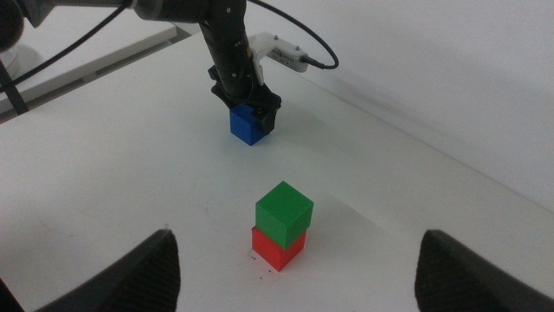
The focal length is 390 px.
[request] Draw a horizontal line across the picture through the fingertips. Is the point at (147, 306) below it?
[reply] yes
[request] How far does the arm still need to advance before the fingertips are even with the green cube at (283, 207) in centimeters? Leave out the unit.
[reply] 30.7
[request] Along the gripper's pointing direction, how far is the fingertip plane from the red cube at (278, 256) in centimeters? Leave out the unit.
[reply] 31.7
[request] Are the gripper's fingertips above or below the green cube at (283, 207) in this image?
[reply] below
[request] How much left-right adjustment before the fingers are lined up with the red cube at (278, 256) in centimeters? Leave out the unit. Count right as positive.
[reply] -0.7
